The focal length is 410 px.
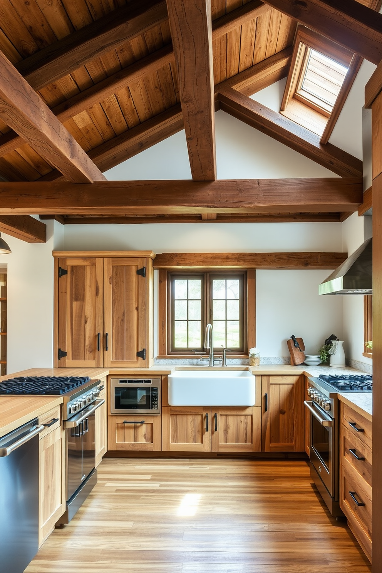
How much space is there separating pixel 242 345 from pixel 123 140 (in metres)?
2.57

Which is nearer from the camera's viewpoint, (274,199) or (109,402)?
(274,199)

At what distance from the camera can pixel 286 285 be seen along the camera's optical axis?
4.74 m

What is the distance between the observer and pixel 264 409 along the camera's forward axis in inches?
163

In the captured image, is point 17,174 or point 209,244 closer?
point 17,174

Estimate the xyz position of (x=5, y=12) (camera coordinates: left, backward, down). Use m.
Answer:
(1.06, -2.37, -1.56)

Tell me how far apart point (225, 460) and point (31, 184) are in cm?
314

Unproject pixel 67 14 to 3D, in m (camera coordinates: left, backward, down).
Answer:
(0.76, -2.55, -1.68)

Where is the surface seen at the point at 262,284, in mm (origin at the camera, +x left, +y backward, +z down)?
(-824, -4754, -24)

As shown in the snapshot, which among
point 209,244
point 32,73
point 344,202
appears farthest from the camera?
point 209,244

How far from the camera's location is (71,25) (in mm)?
2646

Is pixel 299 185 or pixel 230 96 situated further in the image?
pixel 230 96

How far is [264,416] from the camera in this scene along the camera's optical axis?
4.13 m

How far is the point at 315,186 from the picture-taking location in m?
3.19

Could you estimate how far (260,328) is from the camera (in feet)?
15.5

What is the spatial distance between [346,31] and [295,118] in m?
1.60

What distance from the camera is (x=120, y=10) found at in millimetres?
2680

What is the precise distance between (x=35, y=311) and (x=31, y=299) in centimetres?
15

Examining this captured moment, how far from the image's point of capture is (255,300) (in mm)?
4719

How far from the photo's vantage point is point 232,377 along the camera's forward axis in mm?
4082

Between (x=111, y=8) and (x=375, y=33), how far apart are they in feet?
5.43

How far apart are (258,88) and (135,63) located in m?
1.51

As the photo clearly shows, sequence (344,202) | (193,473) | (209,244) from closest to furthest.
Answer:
(344,202), (193,473), (209,244)
